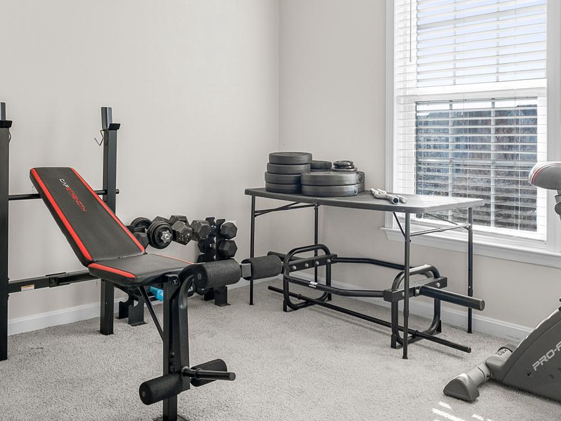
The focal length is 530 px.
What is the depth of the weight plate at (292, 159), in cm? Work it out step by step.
Endpoints: (268, 158), (312, 158)
Actual size ≈ 26.2 cm
Apparent size = 312 - 268 = 44 px
Depth = focal length * actual size / apparent size = 530 * 26.2 / 44 = 315.6 cm
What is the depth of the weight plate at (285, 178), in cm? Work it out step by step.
Endpoints: (264, 176), (301, 178)
Actual size ≈ 22.3 cm
Apparent size = sqrt((301 - 264)^2 + (178 - 176)^2) = 37 px
Depth = focal length * actual size / apparent size = 530 * 22.3 / 37 = 319.4 cm
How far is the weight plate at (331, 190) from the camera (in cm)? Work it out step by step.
Endpoints: (301, 190), (360, 190)
Actual size ≈ 34.5 cm
Apparent size = 360 - 301 = 59 px
Depth = focal length * actual size / apparent size = 530 * 34.5 / 59 = 309.9 cm
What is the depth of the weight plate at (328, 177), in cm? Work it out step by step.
Endpoints: (301, 178), (363, 177)
Actual size ≈ 35.6 cm
Apparent size = sqrt((363 - 301)^2 + (178 - 177)^2) = 62 px
Depth = focal length * actual size / apparent size = 530 * 35.6 / 62 = 304.3 cm
